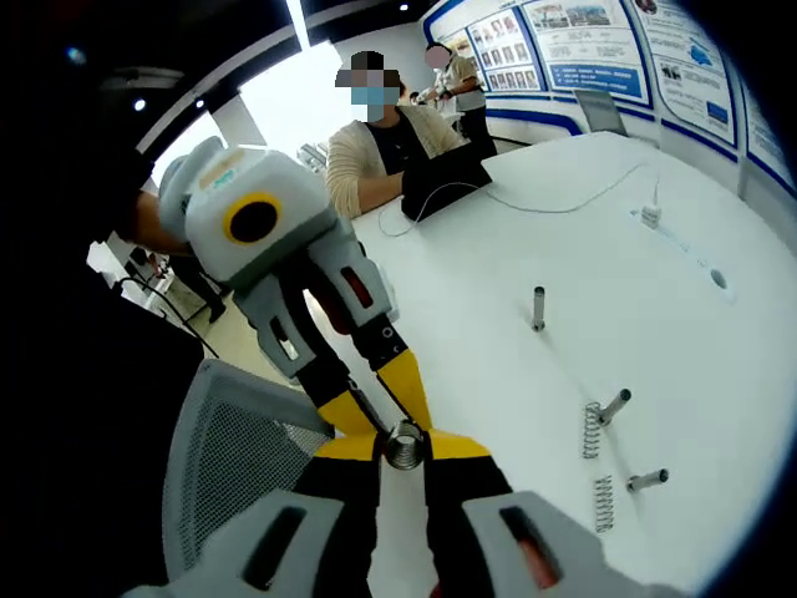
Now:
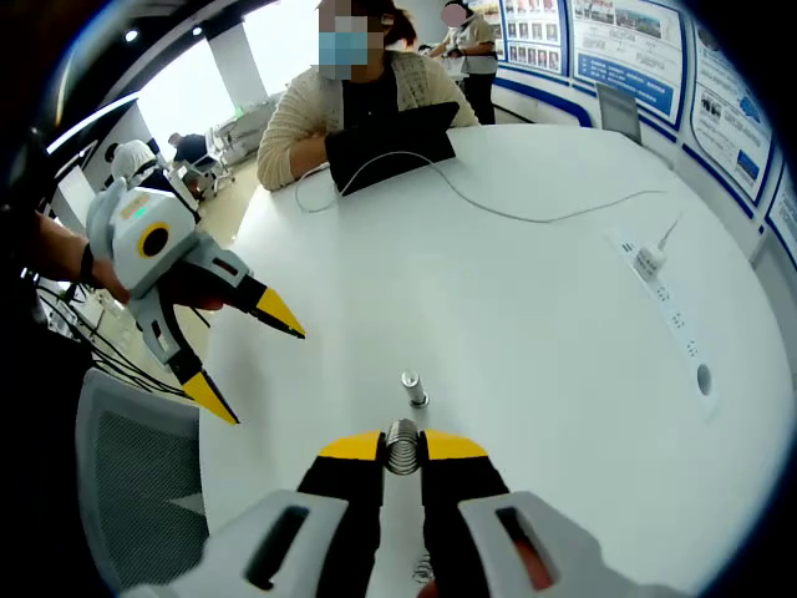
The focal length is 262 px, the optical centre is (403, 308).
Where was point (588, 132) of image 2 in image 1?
[583, 138]
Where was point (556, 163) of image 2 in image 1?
[567, 170]
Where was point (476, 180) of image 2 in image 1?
[515, 193]
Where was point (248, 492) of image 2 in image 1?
hidden
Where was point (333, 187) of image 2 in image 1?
[404, 216]
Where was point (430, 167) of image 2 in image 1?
[478, 191]
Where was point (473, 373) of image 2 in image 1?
[565, 303]
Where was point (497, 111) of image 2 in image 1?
[496, 142]
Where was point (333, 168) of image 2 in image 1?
[404, 201]
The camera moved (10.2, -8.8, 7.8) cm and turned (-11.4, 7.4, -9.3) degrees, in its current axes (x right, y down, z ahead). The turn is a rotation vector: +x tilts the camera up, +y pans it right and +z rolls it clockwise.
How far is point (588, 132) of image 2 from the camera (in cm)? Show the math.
Match in image 1: (583, 138)
Lens distortion: too large to triangulate
Estimated depth ≈ 50.1 cm
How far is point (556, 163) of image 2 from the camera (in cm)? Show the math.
Match in image 1: (567, 170)
Lens distortion: too large to triangulate
Estimated depth ≈ 39.0 cm
